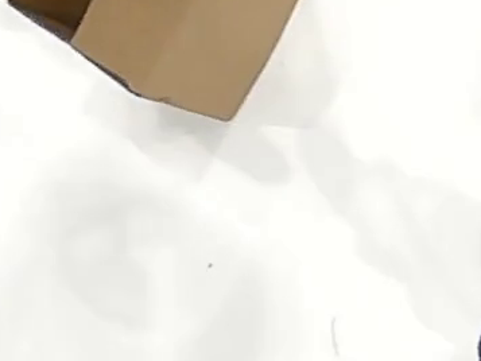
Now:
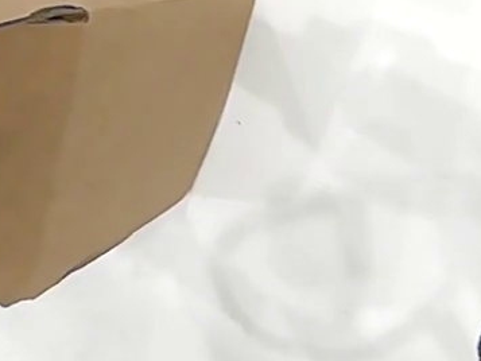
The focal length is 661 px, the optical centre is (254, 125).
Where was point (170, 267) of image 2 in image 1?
[200, 180]
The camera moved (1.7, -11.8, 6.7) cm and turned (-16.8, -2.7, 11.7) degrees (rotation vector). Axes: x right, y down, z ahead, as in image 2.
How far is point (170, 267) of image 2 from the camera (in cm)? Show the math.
Match in image 1: (200, 180)
Lens distortion: small
With the camera's turn undone = (200, 180) rotated by (16.8, 2.7, -11.7) degrees = (223, -8)
Parallax in y = -8 - 267 = -275 px
Pixels from centre = -8 - 125 = -133 px
Depth = (focal length × move down - pixels from centre × move ahead) / parallax = (661 × (-11.8) - (-133) × 6.7) / (-275) = (-7799.8 - (-891.1)) / (-275) = -6908.7 / (-275) = 25.1 cm
